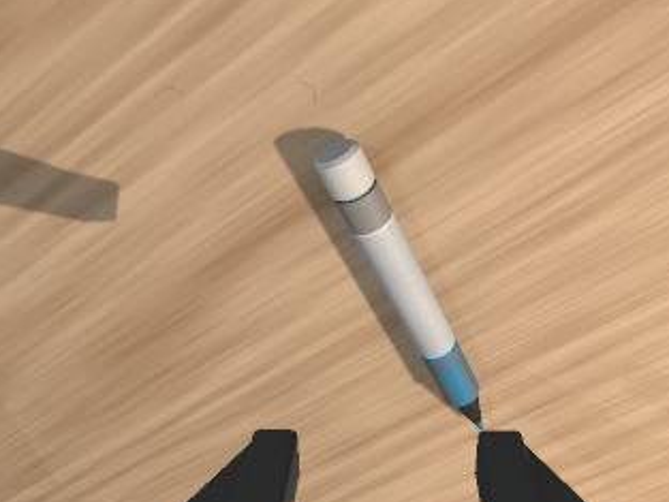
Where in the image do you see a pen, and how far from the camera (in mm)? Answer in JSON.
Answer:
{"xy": [398, 270], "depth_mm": 146}

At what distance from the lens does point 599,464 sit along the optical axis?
20.8cm

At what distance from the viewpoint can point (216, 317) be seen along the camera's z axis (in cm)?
16.9

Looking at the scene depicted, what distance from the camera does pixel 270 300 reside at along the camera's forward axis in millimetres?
165

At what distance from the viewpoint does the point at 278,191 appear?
0.479 ft

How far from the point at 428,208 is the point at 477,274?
0.025m

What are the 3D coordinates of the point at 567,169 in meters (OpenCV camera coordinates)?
(0.054, -0.019, 0.141)

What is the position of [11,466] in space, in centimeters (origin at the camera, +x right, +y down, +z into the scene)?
(-10.1, 6.9, 20.6)

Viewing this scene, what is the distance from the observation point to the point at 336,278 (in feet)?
0.527

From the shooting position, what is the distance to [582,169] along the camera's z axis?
14.1 centimetres

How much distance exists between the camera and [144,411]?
7.50 inches

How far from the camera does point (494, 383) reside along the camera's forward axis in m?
0.184
